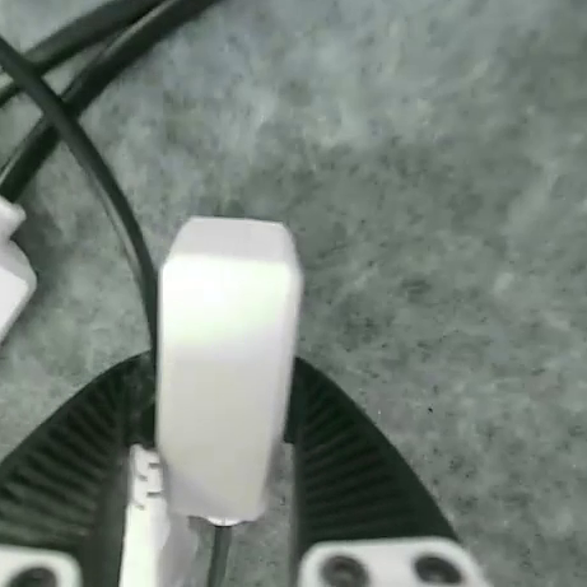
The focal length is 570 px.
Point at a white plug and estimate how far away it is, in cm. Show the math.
Pixel: (231, 284)
Edge pixels: (159, 369), (290, 373)
Size in the image = sqrt((290 - 159)**2 + (373 - 369)**2) = 131 px
Real size ~ 2.3 cm
Distance from the camera = focal length * real size / size in the image = 570 * 2.3 / 131 = 10.0 cm
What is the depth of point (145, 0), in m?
0.108
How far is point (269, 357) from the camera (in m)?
0.096
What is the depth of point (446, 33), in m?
0.112
